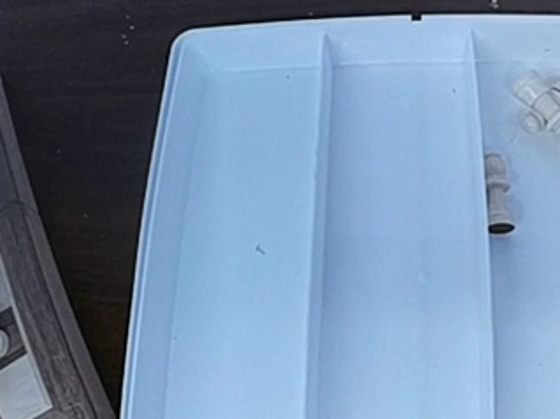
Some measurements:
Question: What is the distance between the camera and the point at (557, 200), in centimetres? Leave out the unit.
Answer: 28.5

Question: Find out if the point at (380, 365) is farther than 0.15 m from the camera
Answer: Yes

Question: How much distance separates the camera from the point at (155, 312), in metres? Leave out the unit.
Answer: 0.287

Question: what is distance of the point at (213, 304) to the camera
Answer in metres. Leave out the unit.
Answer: 0.305

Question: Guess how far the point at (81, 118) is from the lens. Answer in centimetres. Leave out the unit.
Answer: 37.6

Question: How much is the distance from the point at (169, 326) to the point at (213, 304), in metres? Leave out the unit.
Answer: 0.026

